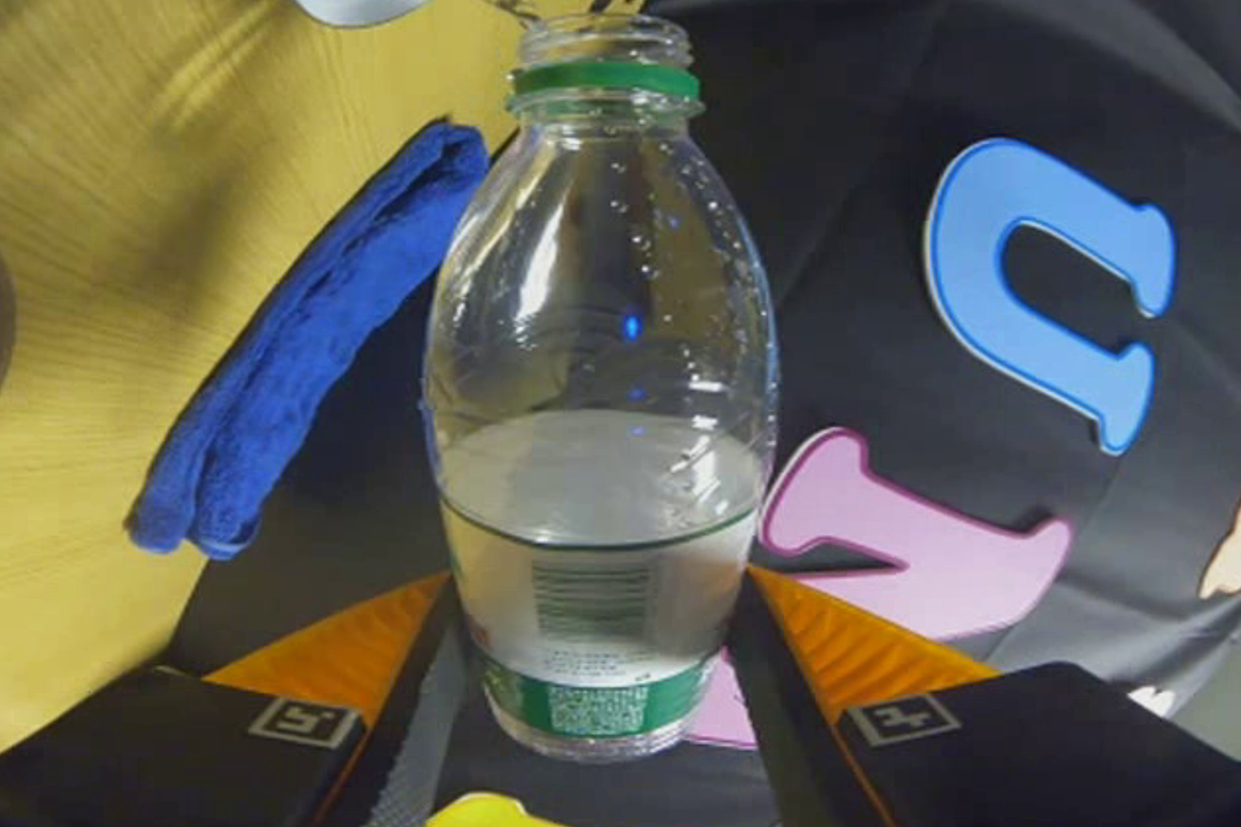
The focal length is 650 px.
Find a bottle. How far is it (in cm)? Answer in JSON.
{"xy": [599, 382], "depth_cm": 9.8}
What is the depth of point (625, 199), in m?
0.098
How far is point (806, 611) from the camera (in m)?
0.121
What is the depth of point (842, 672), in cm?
9.5
